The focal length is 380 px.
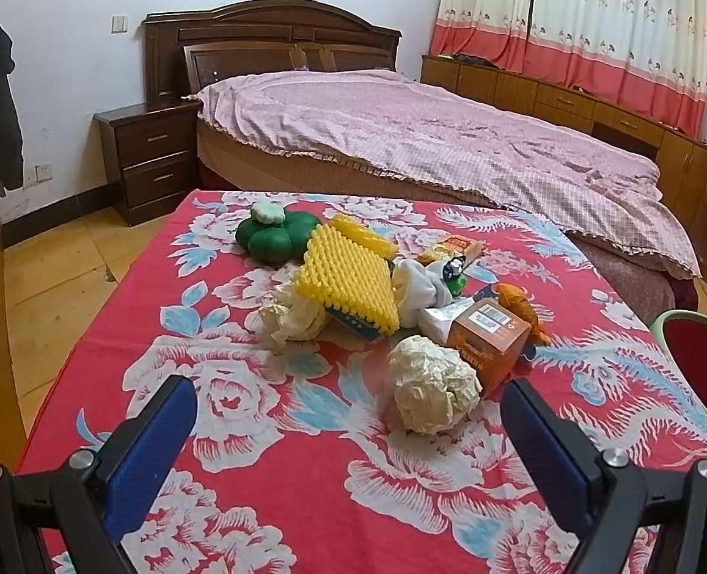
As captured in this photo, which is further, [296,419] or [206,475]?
[296,419]

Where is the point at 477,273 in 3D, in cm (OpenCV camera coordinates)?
(13.4, -1.4, 39.2)

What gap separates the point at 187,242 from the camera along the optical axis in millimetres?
396

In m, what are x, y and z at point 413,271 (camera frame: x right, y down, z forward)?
(0.046, -0.012, 0.287)

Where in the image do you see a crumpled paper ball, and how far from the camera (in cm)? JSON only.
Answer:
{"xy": [435, 385], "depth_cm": 20.9}

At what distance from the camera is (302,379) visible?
26.0 centimetres

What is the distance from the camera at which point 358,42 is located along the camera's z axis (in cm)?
234.1

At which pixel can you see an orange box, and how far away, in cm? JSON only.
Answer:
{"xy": [487, 336], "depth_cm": 23.6}

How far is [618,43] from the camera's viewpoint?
2050 millimetres

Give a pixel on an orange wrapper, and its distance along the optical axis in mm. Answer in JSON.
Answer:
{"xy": [521, 306], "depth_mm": 280}

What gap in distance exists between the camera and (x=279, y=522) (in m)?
0.173

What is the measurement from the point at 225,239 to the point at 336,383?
0.757 ft

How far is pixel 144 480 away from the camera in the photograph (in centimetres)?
7.2

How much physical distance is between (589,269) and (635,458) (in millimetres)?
291

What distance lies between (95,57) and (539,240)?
6.344 feet

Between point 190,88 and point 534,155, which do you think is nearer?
point 534,155

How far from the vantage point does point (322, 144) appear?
1.104 m

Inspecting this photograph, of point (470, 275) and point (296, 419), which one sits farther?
point (470, 275)

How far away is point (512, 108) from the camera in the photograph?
2.720 meters

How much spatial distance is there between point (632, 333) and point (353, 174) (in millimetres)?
859
